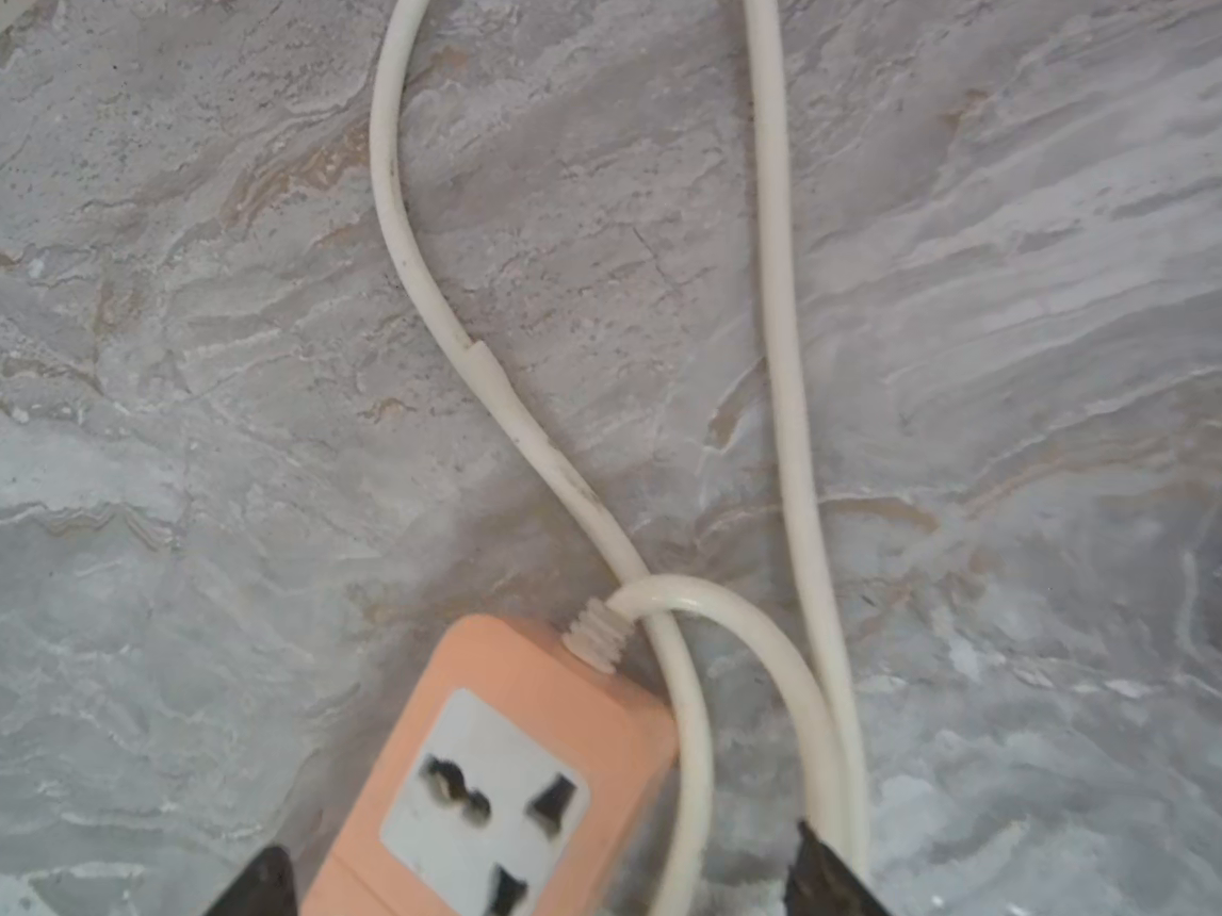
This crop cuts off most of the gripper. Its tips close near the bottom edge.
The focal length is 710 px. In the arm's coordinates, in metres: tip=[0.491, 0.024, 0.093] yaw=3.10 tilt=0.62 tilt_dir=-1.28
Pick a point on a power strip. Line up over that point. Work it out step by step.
Power strip: at (508, 669)
Going straight down, the gripper lands at: (601, 793)
Gap right in the image ≈ -0.019 m
Gap up in the image ≈ 0.021 m
Image right, in the arm's axes = (cos(yaw), sin(yaw)) = (cos(3.10), sin(3.10)) = (-0.999, 0.042)
Image up, in the arm's axes = (-sin(yaw), cos(yaw)) = (-0.042, -0.999)
Move = gap right × image right + gap up × image up = -0.019 × (-0.999, 0.042) + 0.021 × (-0.042, -0.999) = (0.018, -0.022) m
New position = tip + move = (0.491, 0.024) + (0.018, -0.022) = (0.509, 0.002) m
Length of the move = √(0.018² + (-0.022)²) = 0.028 m
Lined up before the move (within 0.02 m)? 0.028 ≥ 0.02, so no
